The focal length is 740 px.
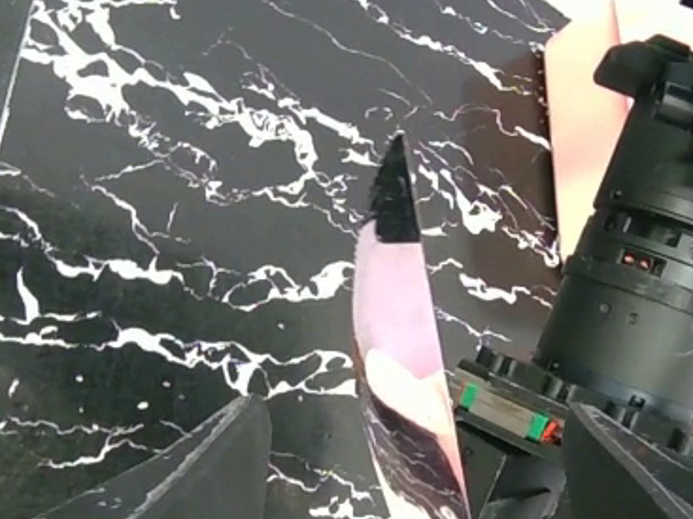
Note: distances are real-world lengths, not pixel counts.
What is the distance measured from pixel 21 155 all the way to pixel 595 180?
37.7 cm

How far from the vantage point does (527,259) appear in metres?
0.533

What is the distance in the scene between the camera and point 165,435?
345mm

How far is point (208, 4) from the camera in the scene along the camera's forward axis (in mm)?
437

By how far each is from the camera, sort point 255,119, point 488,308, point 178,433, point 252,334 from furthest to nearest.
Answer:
point 488,308 → point 255,119 → point 252,334 → point 178,433

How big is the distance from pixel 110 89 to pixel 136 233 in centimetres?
7.5

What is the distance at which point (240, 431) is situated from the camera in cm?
12.8

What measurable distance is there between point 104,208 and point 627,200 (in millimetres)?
245

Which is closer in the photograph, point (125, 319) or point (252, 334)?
point (125, 319)

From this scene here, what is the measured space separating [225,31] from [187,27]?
2.3cm

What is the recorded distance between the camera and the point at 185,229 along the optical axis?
38.5cm

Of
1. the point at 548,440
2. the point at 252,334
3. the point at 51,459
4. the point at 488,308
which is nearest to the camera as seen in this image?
the point at 548,440

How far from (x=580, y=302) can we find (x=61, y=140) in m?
0.255

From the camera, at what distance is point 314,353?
0.404 metres

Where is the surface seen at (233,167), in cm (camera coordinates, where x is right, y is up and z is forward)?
(-6.0, 4.9, 41.2)

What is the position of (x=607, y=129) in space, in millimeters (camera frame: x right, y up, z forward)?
(191, 95, 536)

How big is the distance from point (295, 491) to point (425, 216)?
0.201m

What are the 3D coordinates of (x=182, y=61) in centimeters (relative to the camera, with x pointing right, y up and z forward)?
(-8.7, 10.5, 41.5)

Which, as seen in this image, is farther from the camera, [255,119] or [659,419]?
[255,119]

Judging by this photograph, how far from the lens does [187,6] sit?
0.428 metres

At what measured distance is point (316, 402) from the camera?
0.395 metres

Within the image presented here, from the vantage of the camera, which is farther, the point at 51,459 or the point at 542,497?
the point at 51,459

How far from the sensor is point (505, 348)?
0.491 meters
